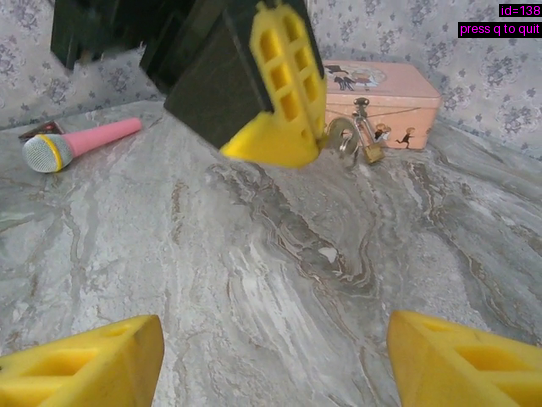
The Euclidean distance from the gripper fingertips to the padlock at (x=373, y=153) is 433mm.
